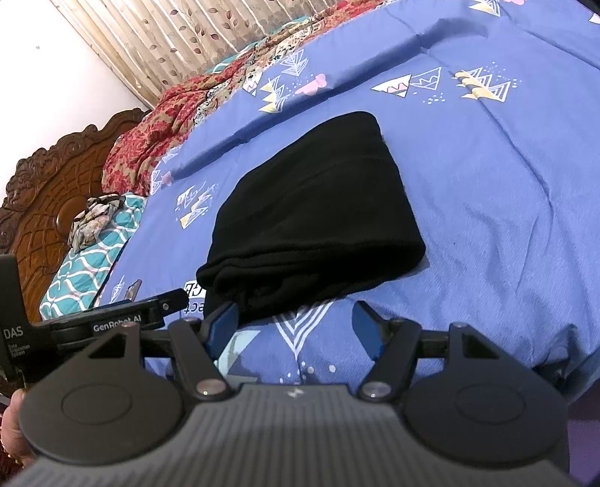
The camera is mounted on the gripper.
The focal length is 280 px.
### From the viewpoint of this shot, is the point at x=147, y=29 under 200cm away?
yes

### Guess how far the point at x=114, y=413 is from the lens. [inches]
1.6in

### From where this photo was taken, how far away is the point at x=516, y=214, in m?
0.172m

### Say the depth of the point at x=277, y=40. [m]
0.913m

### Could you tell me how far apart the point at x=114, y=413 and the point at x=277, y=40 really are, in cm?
121.3cm

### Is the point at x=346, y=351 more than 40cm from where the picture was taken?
no

